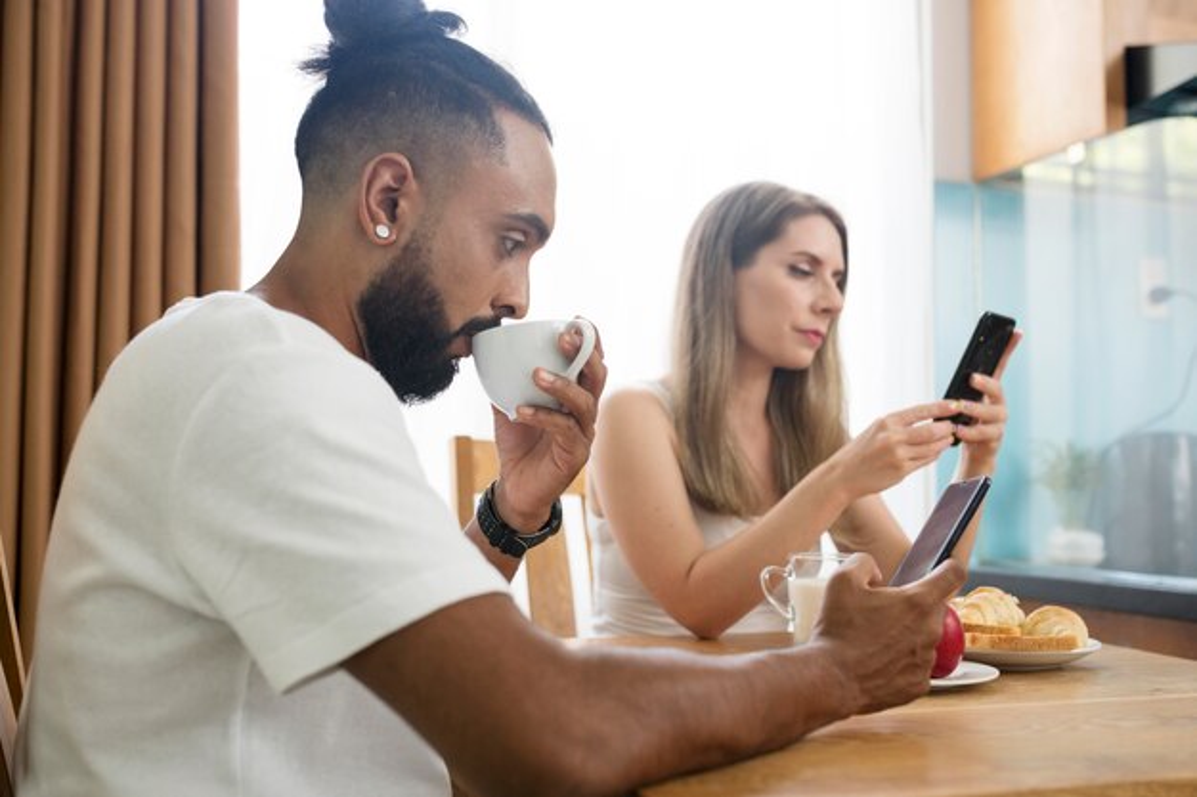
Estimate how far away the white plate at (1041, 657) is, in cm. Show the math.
Opposite edges: (965, 659), (1101, 648)
True span ≈ 13.3 cm
Span in the image = √((1101 − 965)² + (659 − 648)²) = 136 px
Focal length ≈ 1160 px
Distance = focal length × true span / span in the image = 1160 × 13.3 / 136 = 113.4 cm
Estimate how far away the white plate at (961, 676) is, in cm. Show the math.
Opposite edges: (929, 684), (1000, 671)
True span ≈ 6.4 cm
Span in the image = √((1000 − 929)² + (684 − 671)²) = 72 px
Distance = focal length × true span / span in the image = 1160 × 6.4 / 72 = 103.1 cm
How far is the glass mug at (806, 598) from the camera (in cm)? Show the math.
Opposite edges: (853, 555), (795, 643)
True span ≈ 10.0 cm
Span in the image = √((853 − 795)² + (643 − 555)²) = 105 px
Distance = focal length × true span / span in the image = 1160 × 10.0 / 105 = 110.5 cm
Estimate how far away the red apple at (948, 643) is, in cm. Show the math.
Opposite edges: (952, 608), (933, 679)
True span ≈ 6.4 cm
Span in the image = √((952 − 933)² + (679 − 608)²) = 73 px
Distance = focal length × true span / span in the image = 1160 × 6.4 / 73 = 101.7 cm
